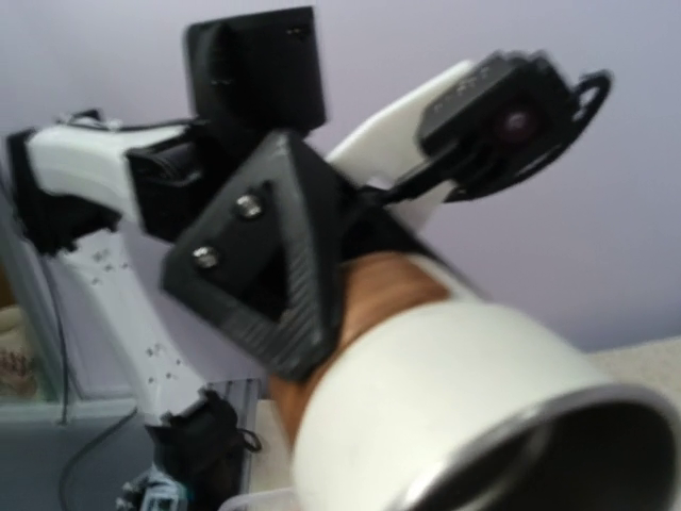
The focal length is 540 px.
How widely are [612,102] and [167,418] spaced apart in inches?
25.28

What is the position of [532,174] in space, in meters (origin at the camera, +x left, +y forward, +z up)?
(-0.073, 0.193, 0.030)

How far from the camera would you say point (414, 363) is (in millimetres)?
98

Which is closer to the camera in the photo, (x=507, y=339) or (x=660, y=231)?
(x=507, y=339)

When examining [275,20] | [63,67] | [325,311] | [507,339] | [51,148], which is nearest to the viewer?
[507,339]

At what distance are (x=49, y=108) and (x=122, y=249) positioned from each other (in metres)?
0.253

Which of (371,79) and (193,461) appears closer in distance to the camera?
(193,461)

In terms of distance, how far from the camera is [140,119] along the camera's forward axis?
63.2 centimetres

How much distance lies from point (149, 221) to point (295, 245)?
0.703 ft

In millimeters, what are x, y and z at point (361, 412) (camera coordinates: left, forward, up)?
(-5, 95, -28)

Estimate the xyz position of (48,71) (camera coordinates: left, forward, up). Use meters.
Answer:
(0.350, 0.597, 0.224)

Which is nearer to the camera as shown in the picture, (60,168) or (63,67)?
(60,168)

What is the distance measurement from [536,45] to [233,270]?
57.4 centimetres

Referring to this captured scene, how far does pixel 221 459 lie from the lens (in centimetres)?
55.3

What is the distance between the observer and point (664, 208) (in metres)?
0.710

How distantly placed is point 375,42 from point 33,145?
1.238ft

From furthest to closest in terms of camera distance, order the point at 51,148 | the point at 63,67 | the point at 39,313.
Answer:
the point at 39,313 → the point at 63,67 → the point at 51,148

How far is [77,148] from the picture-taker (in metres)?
0.387

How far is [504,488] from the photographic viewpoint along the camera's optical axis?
14.3 cm

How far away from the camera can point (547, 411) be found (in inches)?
3.03

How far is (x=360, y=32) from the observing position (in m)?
0.587

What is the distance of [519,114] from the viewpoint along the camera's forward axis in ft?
0.565

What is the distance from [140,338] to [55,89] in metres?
0.341
